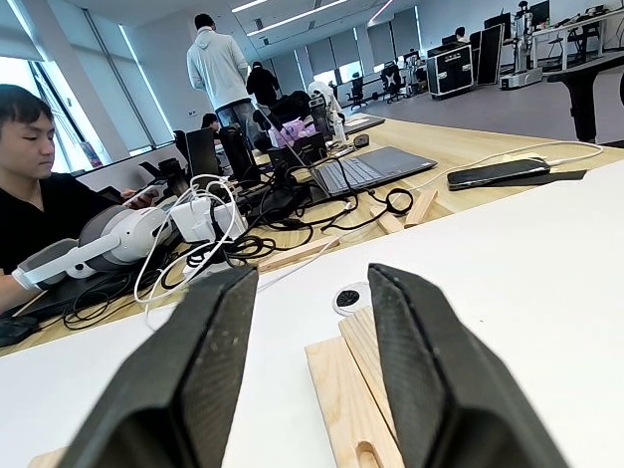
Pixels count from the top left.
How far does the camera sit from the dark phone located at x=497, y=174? about 19.9 inches
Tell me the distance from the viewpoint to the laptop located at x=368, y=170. about 30.0 inches
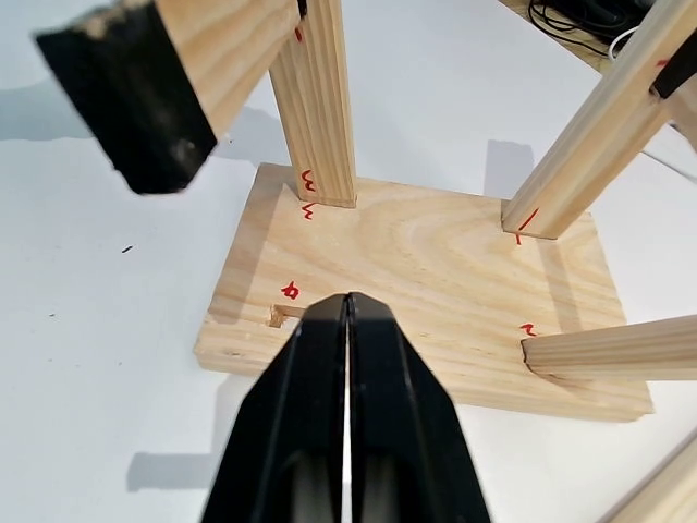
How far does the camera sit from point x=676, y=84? about 5.1 inches
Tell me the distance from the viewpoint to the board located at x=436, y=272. about 7.6 inches
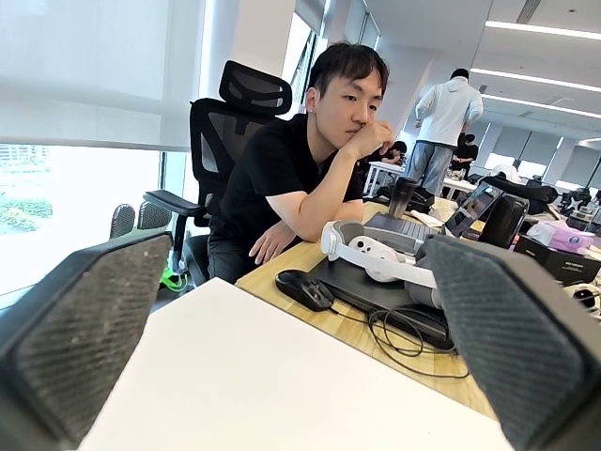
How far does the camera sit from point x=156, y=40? about 46.8 inches
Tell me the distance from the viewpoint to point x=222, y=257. about 35.9 inches
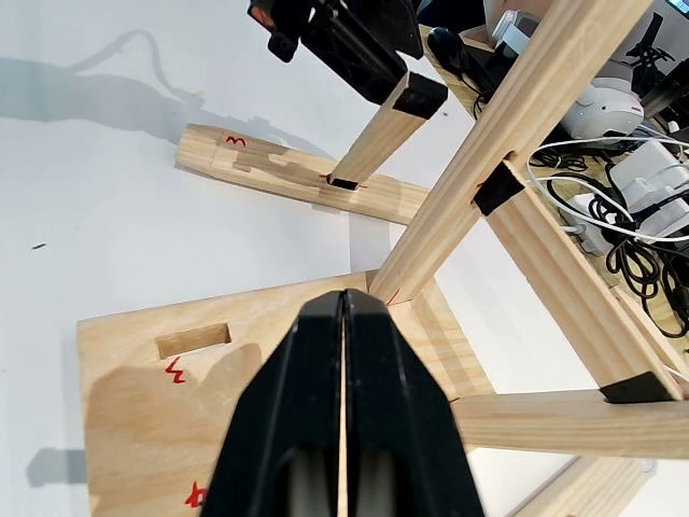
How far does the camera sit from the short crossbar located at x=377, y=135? about 8.7 inches
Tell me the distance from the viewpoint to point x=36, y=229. about 7.6 inches
